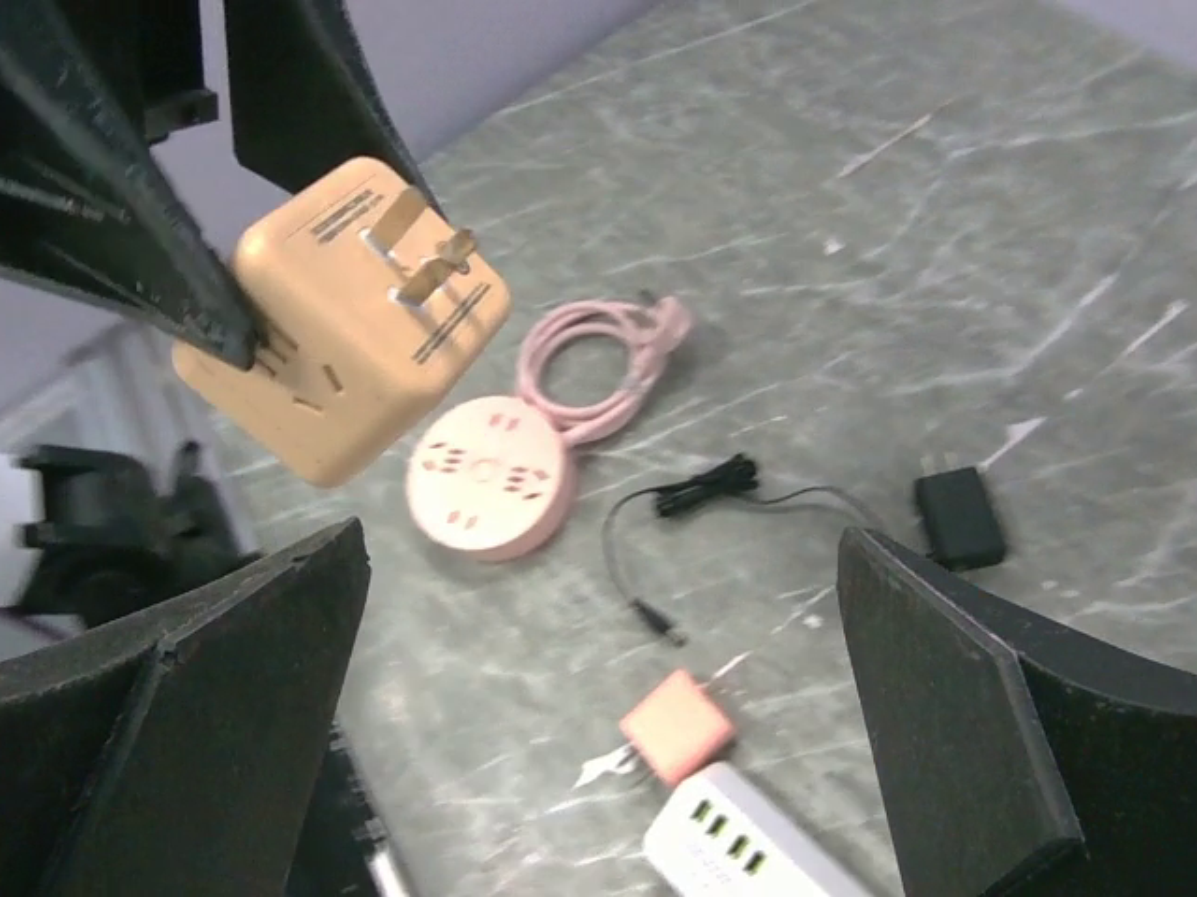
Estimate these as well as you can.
Using top-left origin pixel coordinates, which of the small pink charger located at 489,481 or the tan plug adapter located at 369,281 has the maximum vertical coordinate?
The small pink charger

If the tan plug adapter located at 369,281 were pushed sideways toward the image's middle, would it go right or left?
Right

Moving straight at a fixed speed, which of the tan plug adapter located at 369,281 or the white power strip located at 726,849 would take the camera more seconds to touch?
The white power strip

An arrow in the image starts at the tan plug adapter located at 369,281 and ends at the white power strip located at 726,849. Ignoring vertical movement, which way does it point, left or right?
Right

A robot ignoring depth compares the image sizes of the tan plug adapter located at 369,281 and the white power strip located at 726,849. Would it overestimate or underestimate the true size of the white power strip located at 726,849 relative to the tan plug adapter located at 369,281?
Underestimate

